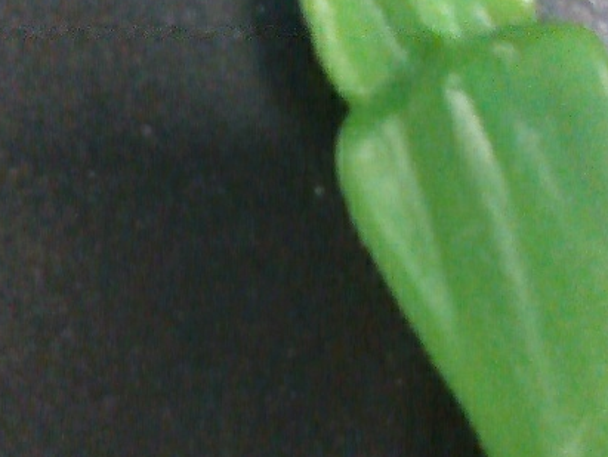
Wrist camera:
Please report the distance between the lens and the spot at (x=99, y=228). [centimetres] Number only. 8.5
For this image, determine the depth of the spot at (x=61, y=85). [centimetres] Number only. 8.5
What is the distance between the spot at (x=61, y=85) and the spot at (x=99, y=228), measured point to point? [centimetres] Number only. 1.4
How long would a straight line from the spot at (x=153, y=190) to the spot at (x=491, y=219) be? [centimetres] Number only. 3.4
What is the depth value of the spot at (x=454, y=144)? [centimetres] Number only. 6.7
